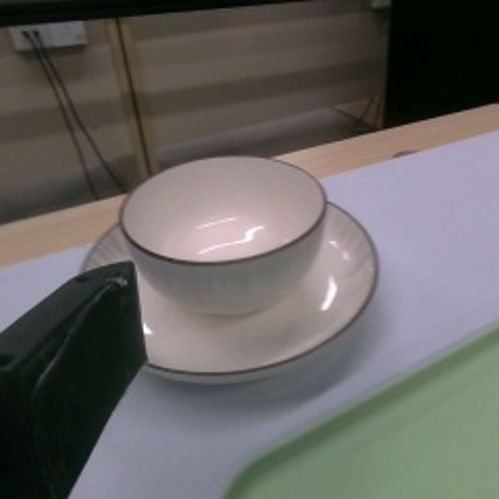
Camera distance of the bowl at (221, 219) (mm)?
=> 294 mm
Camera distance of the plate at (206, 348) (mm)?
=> 255 mm
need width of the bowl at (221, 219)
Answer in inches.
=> 4.2 in
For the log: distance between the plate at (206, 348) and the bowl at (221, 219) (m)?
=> 0.085 m
